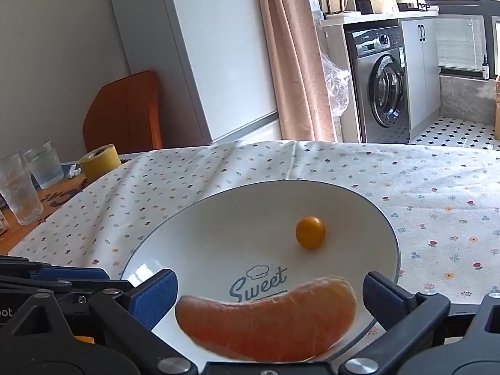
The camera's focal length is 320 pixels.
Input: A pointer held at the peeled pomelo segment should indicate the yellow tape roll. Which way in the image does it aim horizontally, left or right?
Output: left
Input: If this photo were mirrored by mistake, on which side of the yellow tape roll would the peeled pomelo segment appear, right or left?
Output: left
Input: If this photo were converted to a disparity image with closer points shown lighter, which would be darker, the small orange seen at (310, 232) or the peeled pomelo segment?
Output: the small orange
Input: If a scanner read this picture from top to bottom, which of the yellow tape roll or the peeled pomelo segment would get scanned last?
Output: the peeled pomelo segment
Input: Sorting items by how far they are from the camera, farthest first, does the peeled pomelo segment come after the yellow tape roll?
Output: yes
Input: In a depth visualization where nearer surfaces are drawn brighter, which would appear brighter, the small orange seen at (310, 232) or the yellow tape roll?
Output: the small orange
